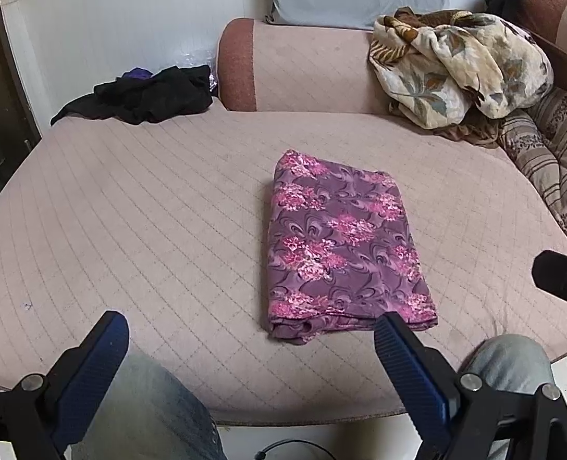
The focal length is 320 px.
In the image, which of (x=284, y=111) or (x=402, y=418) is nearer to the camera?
(x=402, y=418)

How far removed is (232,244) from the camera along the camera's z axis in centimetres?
46.3

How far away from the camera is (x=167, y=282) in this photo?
41.0 centimetres

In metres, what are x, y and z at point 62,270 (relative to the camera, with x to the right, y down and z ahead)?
(-0.336, 0.065, 0.408)

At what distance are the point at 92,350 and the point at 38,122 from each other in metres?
1.352

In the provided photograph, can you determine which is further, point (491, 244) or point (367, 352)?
point (491, 244)

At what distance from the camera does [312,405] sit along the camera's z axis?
326 millimetres

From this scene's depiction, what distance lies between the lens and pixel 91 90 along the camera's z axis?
984 mm

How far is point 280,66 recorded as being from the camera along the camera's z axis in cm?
76.7

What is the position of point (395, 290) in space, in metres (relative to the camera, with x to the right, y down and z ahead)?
(0.144, 0.077, 0.392)

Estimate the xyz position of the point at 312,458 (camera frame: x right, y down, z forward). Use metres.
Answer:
(0.077, 0.497, 0.570)

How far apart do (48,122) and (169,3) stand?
69.7 cm

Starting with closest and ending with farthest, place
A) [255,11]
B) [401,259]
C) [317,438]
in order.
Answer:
[401,259] < [317,438] < [255,11]

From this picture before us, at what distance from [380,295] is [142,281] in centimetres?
31.1

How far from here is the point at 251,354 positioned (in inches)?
13.75

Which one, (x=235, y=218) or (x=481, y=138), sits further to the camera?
(x=481, y=138)

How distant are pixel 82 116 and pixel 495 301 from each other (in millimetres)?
1065

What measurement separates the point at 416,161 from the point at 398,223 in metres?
0.268

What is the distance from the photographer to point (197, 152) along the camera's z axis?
2.091ft

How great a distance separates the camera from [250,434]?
0.608 meters

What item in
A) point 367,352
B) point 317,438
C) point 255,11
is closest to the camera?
point 367,352

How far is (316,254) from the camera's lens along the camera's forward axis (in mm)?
393

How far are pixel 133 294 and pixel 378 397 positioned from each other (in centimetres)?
34.0
